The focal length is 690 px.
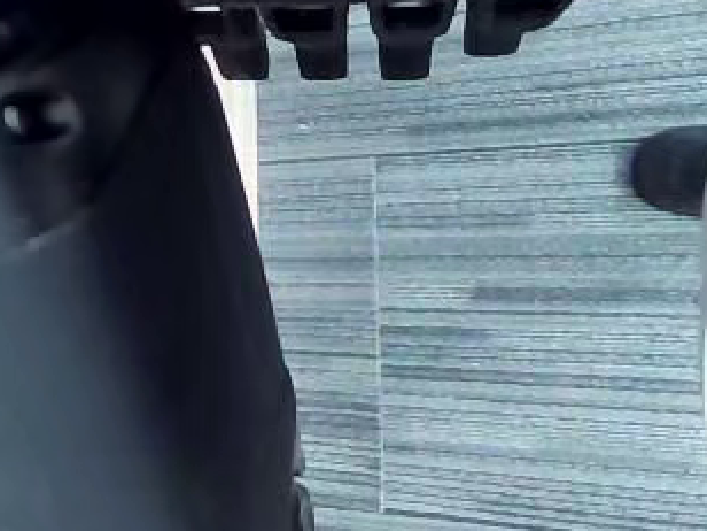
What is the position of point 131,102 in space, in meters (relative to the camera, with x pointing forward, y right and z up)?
(0.052, -0.017, 0.013)

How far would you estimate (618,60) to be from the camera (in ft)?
1.882

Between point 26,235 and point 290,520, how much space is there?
46 mm

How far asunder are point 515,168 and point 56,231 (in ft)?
1.924

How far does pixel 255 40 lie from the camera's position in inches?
4.21

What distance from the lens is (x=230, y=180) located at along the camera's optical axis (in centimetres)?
6.9

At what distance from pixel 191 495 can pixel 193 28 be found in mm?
43

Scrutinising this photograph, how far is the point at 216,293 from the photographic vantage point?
0.207ft

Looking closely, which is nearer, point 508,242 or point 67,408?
point 67,408

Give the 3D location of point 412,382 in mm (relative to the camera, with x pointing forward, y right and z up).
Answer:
(650, 53, -105)

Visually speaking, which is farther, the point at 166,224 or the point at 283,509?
the point at 283,509

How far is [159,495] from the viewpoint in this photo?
0.204 feet

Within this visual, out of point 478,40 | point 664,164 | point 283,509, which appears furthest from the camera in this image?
point 664,164

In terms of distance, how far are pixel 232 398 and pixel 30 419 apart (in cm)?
1.8

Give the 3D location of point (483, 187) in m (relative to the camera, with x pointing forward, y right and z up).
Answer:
(0.616, 0.115, 0.070)

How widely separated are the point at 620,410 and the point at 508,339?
10.4 cm

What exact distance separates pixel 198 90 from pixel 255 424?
0.109ft

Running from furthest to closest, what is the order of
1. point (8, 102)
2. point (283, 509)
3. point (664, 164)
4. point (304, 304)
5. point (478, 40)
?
point (304, 304) → point (664, 164) → point (478, 40) → point (283, 509) → point (8, 102)

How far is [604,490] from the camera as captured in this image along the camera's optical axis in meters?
0.609

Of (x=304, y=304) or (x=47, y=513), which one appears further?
(x=304, y=304)

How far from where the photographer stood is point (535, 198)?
0.604 metres

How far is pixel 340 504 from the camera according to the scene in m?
0.680

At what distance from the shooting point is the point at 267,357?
0.074 meters
